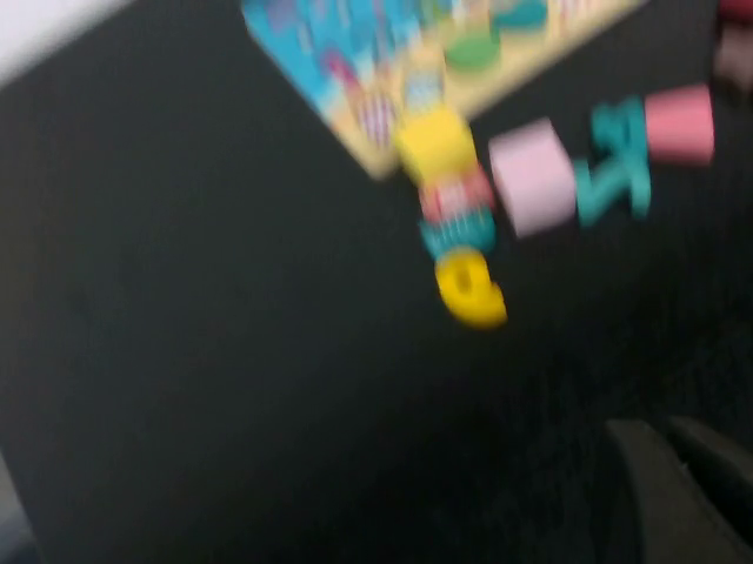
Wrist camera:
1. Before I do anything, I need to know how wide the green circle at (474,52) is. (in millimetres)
31 mm
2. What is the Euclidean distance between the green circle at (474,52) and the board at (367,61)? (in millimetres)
63 mm
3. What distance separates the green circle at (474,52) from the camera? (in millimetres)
409 mm
